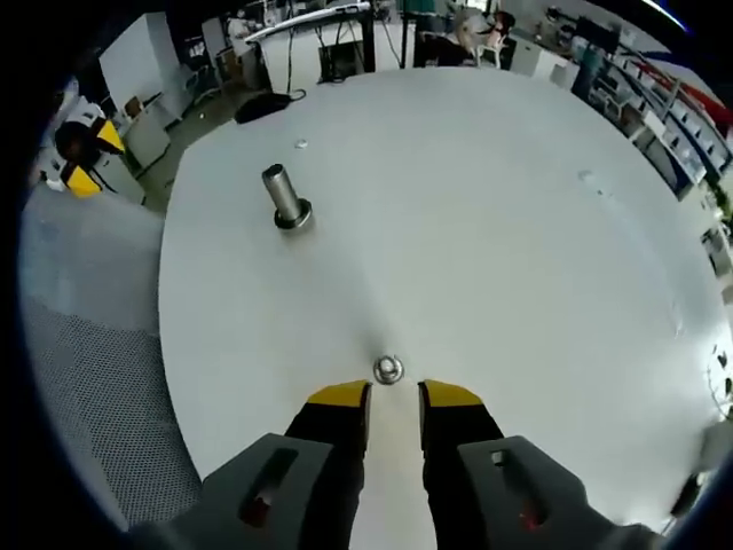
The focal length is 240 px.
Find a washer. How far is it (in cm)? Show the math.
Pixel: (387, 368)
Endpoints: (373, 370), (403, 370)
Span in the image = 403 − 373 = 30 px
Actual span ≈ 2.0 cm
Distance from the camera = focal length × actual span ÷ span in the image = 240 × 2.0 ÷ 30 = 16.0 cm
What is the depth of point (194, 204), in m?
0.239
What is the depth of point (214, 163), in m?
0.276
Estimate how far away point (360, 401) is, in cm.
8.2
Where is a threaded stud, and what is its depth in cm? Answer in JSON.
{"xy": [284, 197], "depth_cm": 17.2}
